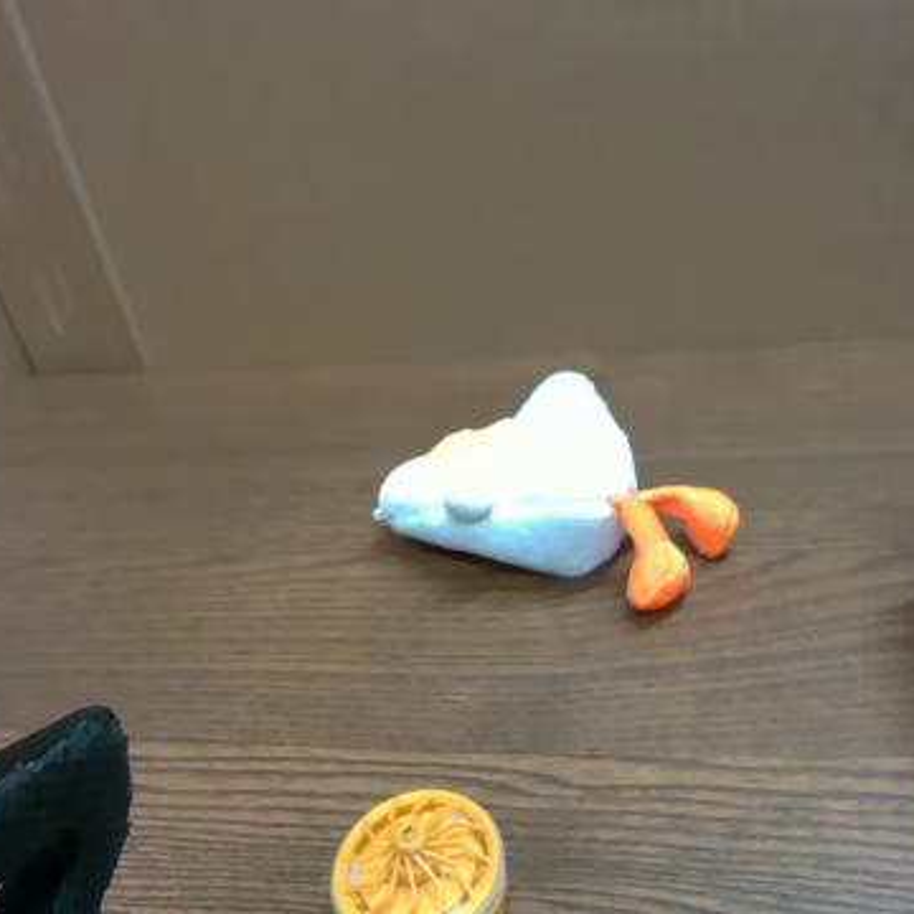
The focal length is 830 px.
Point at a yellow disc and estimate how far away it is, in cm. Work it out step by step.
Position in the image: (422, 849)
Edge pixels: (338, 851), (501, 851)
Span in pixels = 501 - 338 = 163 px
Physical span: about 4.9 cm
Distance = focal length * physical span / span in pixels = 830 * 4.9 / 163 = 25.0 cm
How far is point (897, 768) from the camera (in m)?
0.280
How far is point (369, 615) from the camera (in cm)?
37.9
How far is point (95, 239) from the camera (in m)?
0.621
